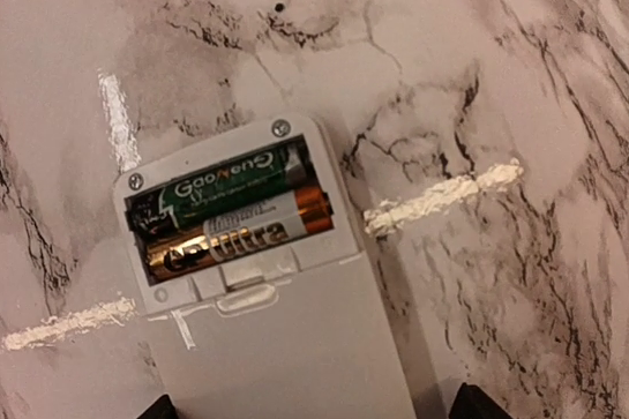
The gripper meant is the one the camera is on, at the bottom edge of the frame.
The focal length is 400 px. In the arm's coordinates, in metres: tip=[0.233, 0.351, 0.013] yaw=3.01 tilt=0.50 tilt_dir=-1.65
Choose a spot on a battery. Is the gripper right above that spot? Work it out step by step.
Battery: at (291, 216)
Spot straight below the gripper: (320, 413)
Offset right in the picture: about -0.006 m
Offset up in the picture: about 0.050 m
Picture right, in the arm's axes = (cos(yaw), sin(yaw)) = (cos(3.01), sin(3.01)) = (-0.991, 0.131)
Picture up, in the arm's axes = (-sin(yaw), cos(yaw)) = (-0.131, -0.991)
Move = offset right * picture right + offset up * picture up = -0.006 * (-0.991, 0.131) + 0.050 * (-0.131, -0.991) = (-0.001, -0.050) m
Goal = tip + move = (0.233, 0.351) + (-0.001, -0.050) = (0.232, 0.301) m
Length of the move = sqrt((-0.001)^2 + (-0.050)^2) = 0.050 m
Lined up (within 0.02 m)? 0.050 >= 0.02, so no
